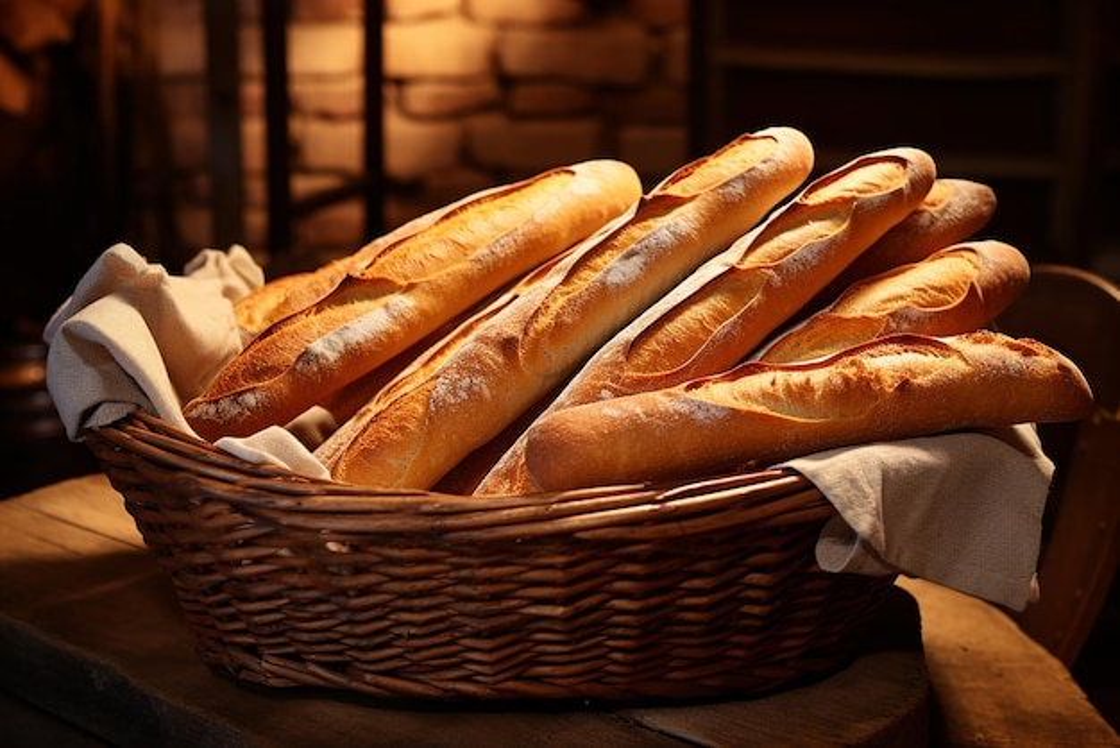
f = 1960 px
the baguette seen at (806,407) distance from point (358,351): 0.33 m
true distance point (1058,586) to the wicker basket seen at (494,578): 0.68 m
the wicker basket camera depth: 1.09 m
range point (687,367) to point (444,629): 0.24 m
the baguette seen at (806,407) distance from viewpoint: 1.15 m
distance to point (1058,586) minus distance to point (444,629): 0.48 m
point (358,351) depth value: 1.33 m
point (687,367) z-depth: 1.23 m
